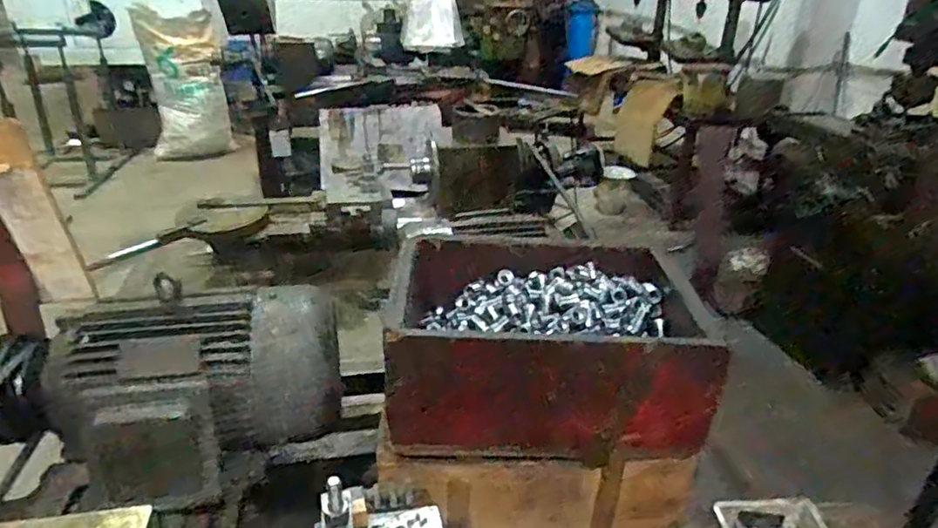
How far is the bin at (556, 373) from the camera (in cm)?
73.3
